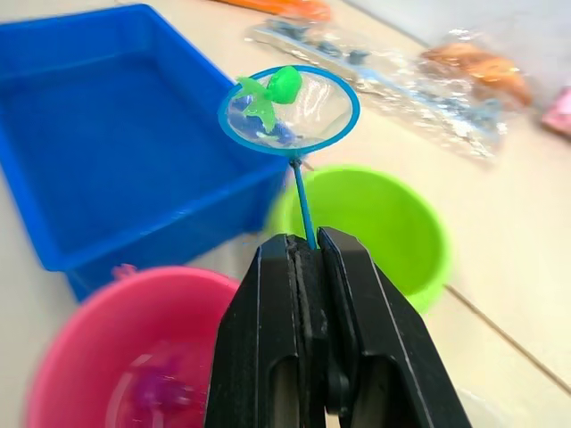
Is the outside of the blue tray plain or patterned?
Plain, solid blue

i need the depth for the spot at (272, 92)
Approx. 7.6 inches

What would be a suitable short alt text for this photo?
Gripper holding a small blue net above colorful containers

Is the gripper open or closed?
The gripper is closed on the thin blue handle of a small net.

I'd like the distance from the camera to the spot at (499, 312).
Approx. 11.7 inches

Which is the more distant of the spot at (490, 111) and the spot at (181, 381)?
The spot at (490, 111)

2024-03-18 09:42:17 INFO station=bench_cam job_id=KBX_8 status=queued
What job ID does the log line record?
The log line records the job ID KBX_8.

